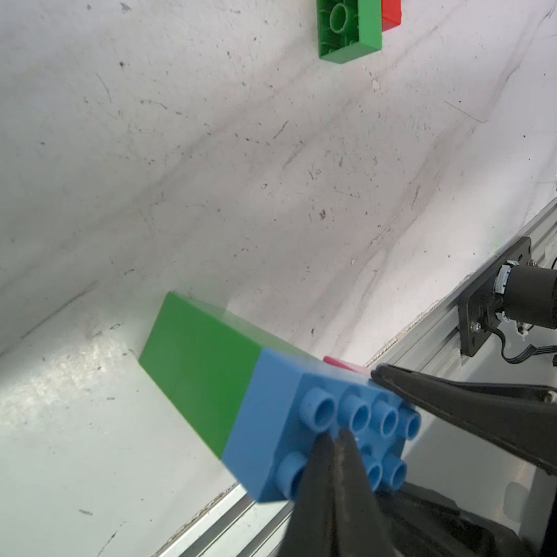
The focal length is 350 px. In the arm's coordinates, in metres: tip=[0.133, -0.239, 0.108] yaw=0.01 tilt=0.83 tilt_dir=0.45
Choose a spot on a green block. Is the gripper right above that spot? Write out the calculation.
Green block: at (349, 6)
Spot straight below the gripper: (315, 442)
Gap right in the image ≈ 0.098 m
Gap up in the image ≈ 0.155 m
Image right, in the arm's axes = (cos(yaw), sin(yaw)) = (cos(0.01), sin(0.01)) = (1.000, 0.010)
Image up, in the arm's axes = (-sin(yaw), cos(yaw)) = (-0.010, 1.000)
Move = gap right × image right + gap up × image up = 0.098 × (1.000, 0.010) + 0.155 × (-0.010, 1.000) = (0.096, 0.156) m
Goal = tip + move = (0.133, -0.239) + (0.096, 0.156) = (0.229, -0.083) m
Length of the move = √(0.096² + 0.156²) = 0.183 m
Lined up (within 0.02 m)? 0.183 ≥ 0.02, so no
